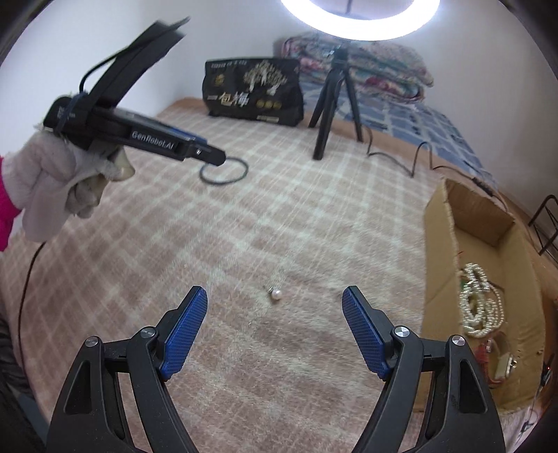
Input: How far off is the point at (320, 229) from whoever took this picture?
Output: 22.4cm
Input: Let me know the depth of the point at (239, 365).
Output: 13.6cm
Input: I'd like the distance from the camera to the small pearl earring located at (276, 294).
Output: 17.2cm
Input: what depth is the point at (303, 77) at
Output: 86.7cm
